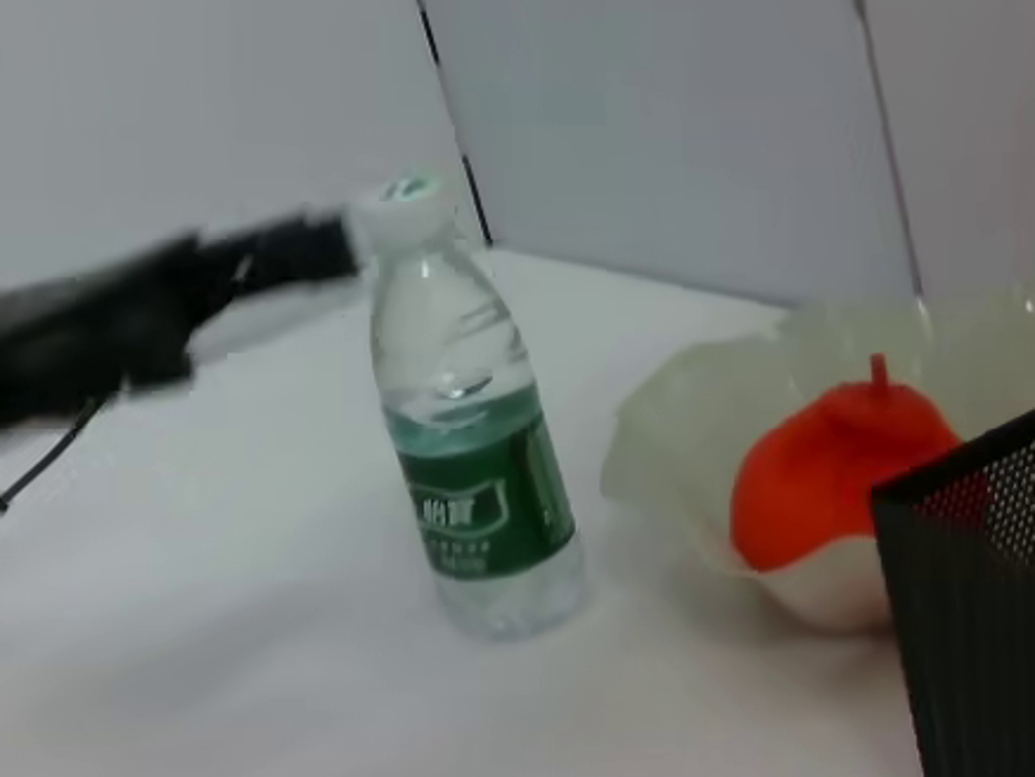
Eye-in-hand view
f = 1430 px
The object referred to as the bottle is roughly 18cm long.
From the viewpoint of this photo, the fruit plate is 59cm away.
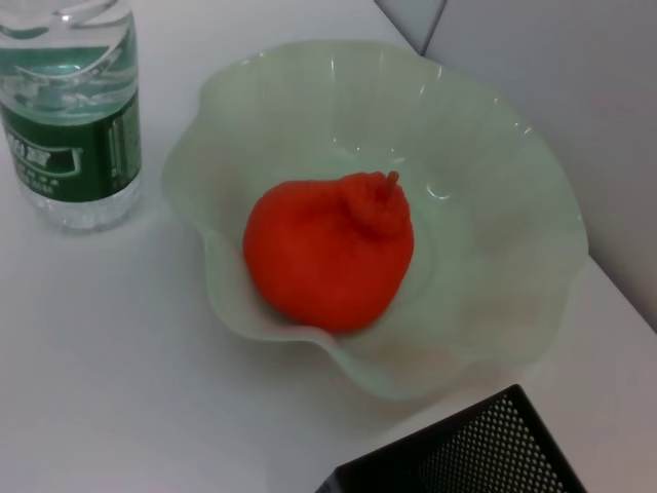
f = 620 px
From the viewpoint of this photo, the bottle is 26cm away.
